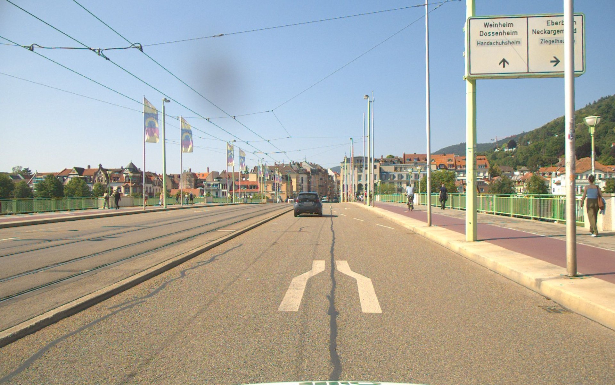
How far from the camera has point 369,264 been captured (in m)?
11.1

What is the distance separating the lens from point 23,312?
6296 millimetres

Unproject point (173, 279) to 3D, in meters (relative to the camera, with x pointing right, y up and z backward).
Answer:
(-2.45, -1.51, -9.08)

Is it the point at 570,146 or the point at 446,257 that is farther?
the point at 446,257

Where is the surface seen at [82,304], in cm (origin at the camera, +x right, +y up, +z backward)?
(-301, -143, -676)

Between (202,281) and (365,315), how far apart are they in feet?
11.6

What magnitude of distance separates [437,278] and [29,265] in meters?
7.97

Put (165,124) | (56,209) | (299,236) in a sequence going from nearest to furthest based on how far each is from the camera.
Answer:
(299,236) → (56,209) → (165,124)

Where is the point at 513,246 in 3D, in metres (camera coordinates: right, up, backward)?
(4.84, -1.32, -12.42)

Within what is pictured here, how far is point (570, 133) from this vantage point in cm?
827

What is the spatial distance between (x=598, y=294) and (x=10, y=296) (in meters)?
8.07

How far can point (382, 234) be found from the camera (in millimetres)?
18941

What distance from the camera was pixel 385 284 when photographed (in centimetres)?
873

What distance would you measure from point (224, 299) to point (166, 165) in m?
48.1

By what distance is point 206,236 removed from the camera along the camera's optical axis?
661 inches

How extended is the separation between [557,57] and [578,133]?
6302 mm

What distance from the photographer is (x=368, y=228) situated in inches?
852

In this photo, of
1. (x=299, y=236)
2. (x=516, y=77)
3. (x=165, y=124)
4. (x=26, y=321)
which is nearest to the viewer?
(x=26, y=321)

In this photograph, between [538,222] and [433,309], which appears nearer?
[433,309]

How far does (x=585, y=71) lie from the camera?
13663 millimetres

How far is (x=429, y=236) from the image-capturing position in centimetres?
1717

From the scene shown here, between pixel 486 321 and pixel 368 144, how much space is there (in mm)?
46901

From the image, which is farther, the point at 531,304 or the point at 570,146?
the point at 570,146
